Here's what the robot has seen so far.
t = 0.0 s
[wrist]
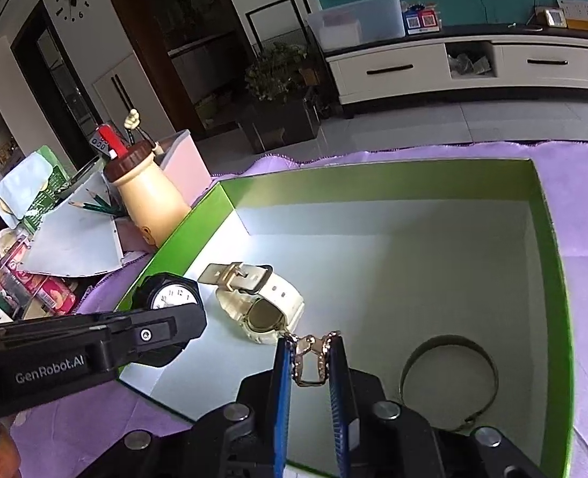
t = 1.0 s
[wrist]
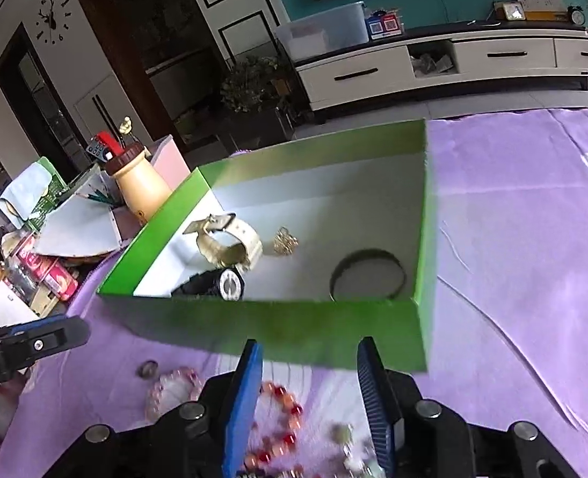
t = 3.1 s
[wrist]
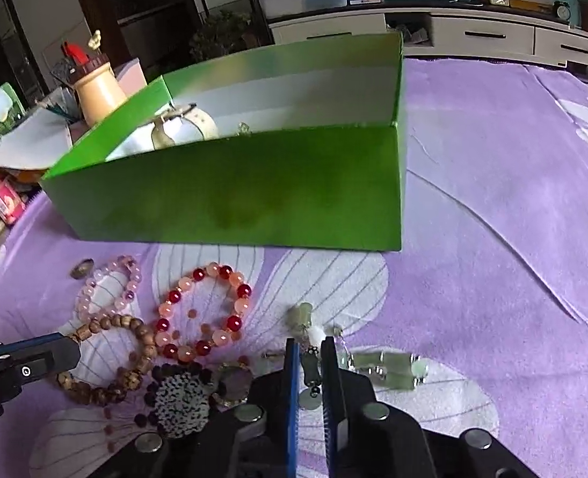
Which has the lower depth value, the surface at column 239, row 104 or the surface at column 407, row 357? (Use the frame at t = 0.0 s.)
the surface at column 407, row 357

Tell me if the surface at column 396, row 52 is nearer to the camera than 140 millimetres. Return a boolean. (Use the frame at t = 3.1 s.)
false

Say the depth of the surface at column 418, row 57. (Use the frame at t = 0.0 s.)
1371 millimetres

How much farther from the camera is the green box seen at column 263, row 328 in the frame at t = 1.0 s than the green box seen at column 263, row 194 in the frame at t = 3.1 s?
29 millimetres

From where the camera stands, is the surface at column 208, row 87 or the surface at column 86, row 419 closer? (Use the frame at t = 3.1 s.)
the surface at column 86, row 419

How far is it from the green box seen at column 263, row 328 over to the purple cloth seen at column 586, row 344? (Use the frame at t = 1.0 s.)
207 millimetres

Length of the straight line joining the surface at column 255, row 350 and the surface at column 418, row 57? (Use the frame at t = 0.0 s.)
1629 millimetres

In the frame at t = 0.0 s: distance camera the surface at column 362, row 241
286 millimetres

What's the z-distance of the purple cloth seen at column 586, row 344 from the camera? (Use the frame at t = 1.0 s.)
136 millimetres

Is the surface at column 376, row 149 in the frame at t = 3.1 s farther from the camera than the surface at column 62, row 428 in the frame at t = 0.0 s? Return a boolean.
false

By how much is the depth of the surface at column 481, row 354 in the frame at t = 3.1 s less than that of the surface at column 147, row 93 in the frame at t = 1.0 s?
2313 millimetres

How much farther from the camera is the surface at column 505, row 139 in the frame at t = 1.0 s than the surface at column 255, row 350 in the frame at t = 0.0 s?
94 millimetres

